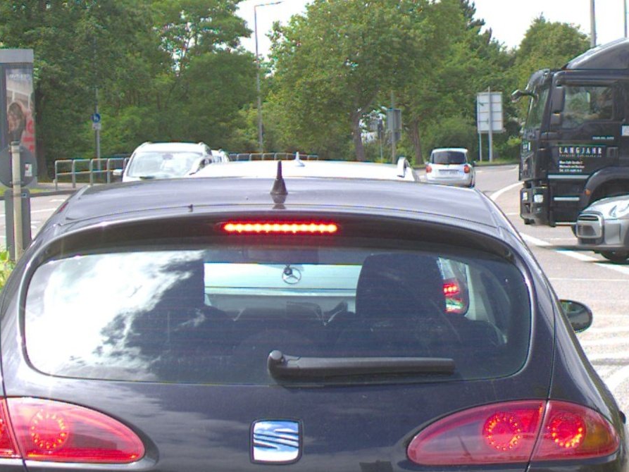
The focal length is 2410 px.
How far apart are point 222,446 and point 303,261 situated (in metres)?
0.53

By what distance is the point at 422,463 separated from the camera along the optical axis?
5.08 meters

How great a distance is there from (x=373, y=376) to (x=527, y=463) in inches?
24.3

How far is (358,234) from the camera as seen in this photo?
18.0ft

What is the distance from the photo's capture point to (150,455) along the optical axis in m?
5.22

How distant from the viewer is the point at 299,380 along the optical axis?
5265mm

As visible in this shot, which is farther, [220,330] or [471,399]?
[220,330]

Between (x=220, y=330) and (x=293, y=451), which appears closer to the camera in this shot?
(x=293, y=451)

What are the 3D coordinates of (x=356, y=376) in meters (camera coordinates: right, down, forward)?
(0.10, 0.33, 5.69)

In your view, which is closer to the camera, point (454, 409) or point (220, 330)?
point (454, 409)

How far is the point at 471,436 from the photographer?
16.9ft

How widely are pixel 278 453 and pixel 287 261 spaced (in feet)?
1.78

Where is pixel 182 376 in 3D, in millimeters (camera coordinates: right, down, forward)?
(-299, 316, 5459)

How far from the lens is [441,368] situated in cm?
576

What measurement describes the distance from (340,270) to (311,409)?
434mm

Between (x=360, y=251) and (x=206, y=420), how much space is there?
580 millimetres

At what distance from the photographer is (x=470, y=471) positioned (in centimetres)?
522

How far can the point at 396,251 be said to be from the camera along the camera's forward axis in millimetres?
5424

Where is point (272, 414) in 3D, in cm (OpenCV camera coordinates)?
(-9, 37, 505)

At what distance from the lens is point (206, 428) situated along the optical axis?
16.8 ft

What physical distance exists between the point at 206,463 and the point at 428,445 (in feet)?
1.60
